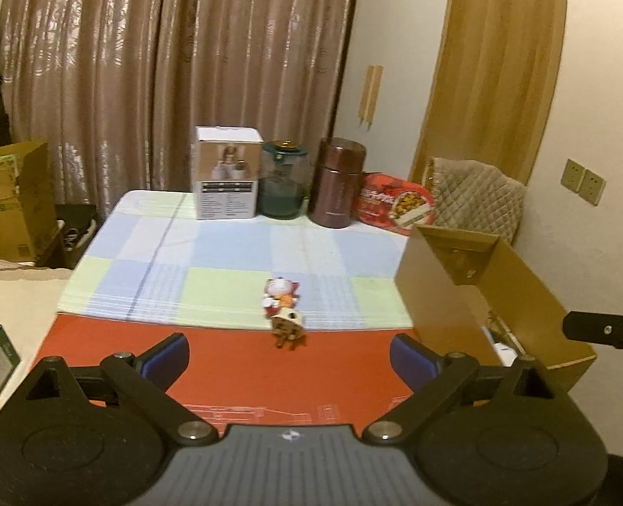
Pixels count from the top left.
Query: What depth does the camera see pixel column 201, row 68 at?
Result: About 1254 millimetres
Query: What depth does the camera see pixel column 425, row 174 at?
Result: About 854 millimetres
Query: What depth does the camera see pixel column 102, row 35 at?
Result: About 1030 millimetres
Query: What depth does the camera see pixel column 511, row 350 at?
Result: About 428 millimetres
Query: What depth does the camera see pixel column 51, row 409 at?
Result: About 51 millimetres
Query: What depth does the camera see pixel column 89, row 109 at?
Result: About 1224 millimetres
